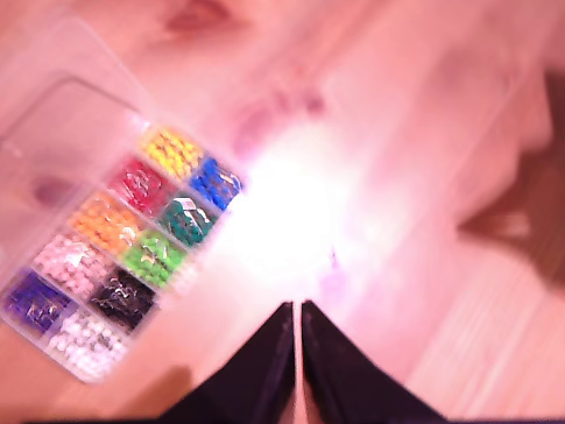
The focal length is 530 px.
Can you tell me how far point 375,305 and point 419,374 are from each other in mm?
43

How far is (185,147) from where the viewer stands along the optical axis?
279mm

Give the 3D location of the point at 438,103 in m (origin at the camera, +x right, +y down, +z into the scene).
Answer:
(0.095, -0.066, 0.321)

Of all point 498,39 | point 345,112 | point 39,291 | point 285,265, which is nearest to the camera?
point 39,291

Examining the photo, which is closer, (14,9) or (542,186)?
(14,9)

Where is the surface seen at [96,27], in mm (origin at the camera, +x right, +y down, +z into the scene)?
(-105, -104, 296)

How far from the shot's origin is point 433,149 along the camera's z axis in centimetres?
31.4

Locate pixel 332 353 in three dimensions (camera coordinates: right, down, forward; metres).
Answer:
(0.010, 0.027, 0.102)

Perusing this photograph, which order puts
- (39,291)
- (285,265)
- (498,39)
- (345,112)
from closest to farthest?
(39,291), (285,265), (345,112), (498,39)

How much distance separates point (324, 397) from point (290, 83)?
24.1 cm

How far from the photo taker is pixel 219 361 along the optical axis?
27.0cm

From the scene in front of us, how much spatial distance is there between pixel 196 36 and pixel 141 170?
8.9 centimetres

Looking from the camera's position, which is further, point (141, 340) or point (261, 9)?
point (261, 9)

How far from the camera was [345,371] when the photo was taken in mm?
95

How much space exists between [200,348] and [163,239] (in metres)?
0.059

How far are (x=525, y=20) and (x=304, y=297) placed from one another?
232mm

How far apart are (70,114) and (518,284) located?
0.878ft

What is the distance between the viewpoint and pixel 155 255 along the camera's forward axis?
0.868 ft

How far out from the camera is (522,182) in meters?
0.319

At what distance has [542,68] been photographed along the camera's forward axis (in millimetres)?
337

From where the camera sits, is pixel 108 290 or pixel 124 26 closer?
pixel 108 290

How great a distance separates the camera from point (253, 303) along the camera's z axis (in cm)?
27.9

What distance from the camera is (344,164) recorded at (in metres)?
0.303
